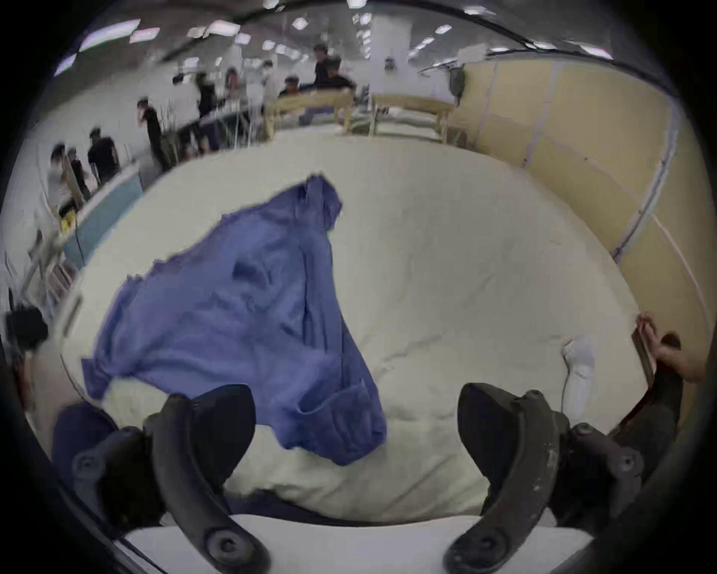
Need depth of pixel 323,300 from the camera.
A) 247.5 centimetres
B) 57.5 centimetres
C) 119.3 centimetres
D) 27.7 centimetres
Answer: D
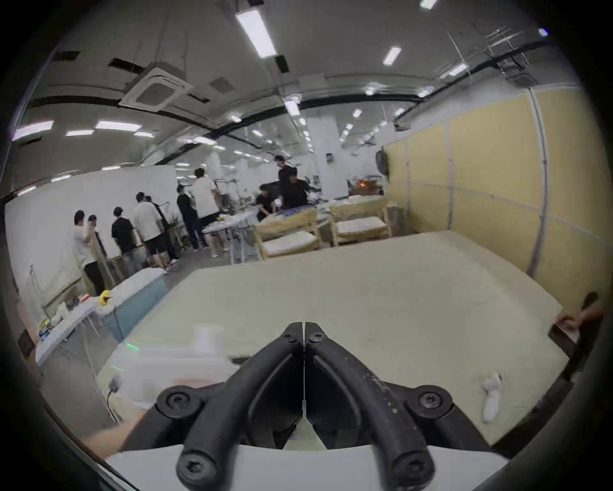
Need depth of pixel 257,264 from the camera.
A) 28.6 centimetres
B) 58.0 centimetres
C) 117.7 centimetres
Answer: C
